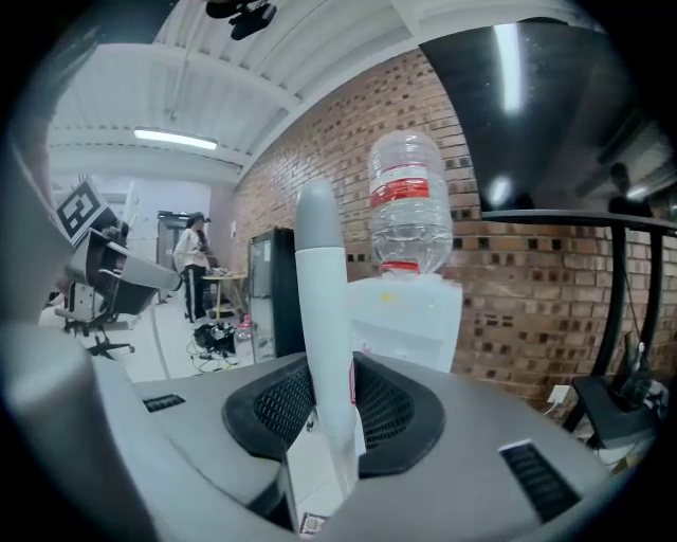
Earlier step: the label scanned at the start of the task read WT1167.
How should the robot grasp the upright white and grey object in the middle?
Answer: Gently around its body, keeping it upright
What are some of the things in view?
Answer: Water bottle, brick wall, large black screen, person, ceiling light
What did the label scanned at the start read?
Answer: WT1167
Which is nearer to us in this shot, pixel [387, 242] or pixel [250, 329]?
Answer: pixel [387, 242]
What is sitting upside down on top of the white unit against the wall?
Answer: A large water bottle
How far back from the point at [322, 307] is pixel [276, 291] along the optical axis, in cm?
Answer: 68.5
